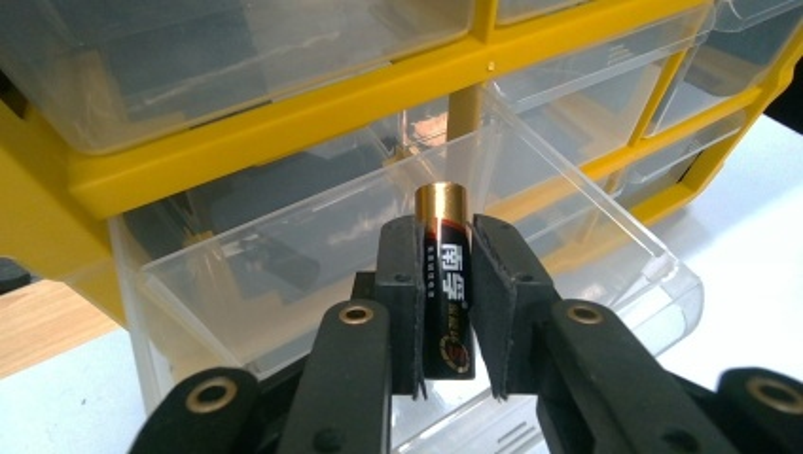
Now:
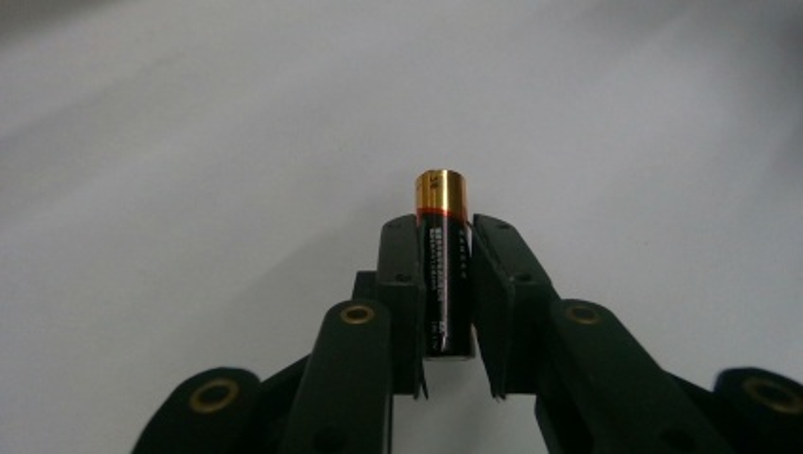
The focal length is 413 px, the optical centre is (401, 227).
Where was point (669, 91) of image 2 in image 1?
out of view
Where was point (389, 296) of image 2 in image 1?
on the gripper
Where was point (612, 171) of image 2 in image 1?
out of view
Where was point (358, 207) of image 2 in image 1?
out of view
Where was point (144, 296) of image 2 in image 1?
out of view
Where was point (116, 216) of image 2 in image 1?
out of view
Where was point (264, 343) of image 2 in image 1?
out of view
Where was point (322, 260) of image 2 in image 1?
out of view
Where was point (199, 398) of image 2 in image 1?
on the gripper
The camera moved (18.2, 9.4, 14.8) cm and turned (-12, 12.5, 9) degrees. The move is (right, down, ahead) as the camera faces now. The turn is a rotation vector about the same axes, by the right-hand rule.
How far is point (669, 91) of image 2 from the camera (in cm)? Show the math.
Match in image 1: out of view, so can't triangulate
Depth by eye: about 17.8 cm
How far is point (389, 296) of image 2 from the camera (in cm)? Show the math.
Match in image 1: it moves with the camera, so can't triangulate
Depth by eye: about 7.8 cm
